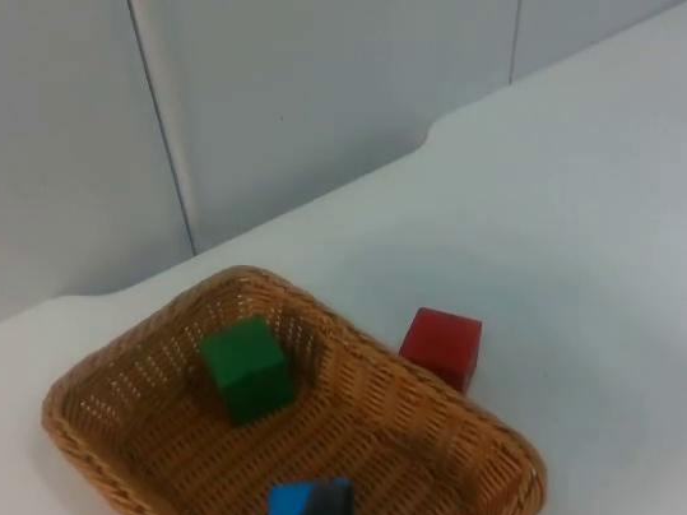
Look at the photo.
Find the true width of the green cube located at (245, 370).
My estimate is 5.2cm.
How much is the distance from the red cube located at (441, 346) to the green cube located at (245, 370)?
The distance is about 13.8cm.
